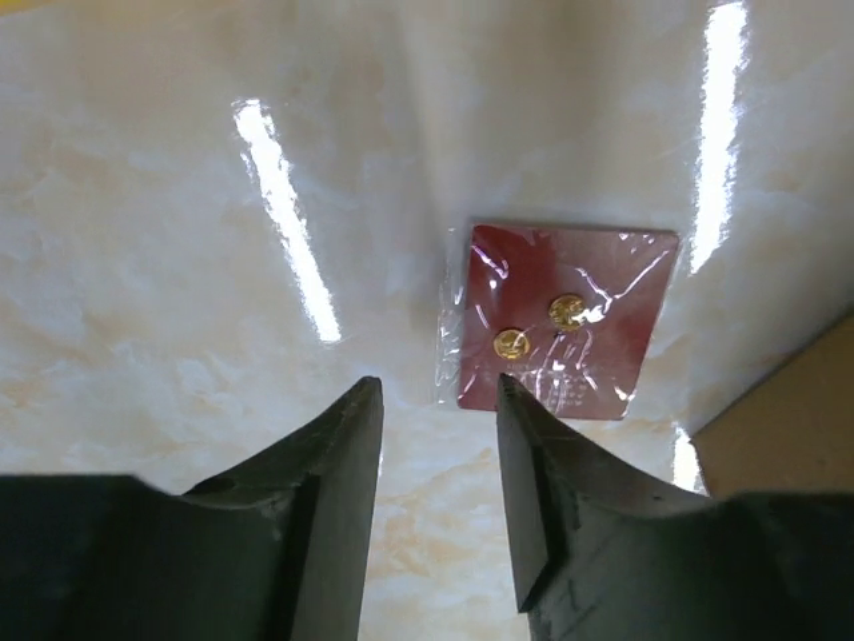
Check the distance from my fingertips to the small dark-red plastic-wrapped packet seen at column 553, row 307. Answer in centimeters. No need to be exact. 4 centimeters
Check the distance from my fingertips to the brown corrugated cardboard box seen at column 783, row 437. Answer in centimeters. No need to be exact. 10 centimeters
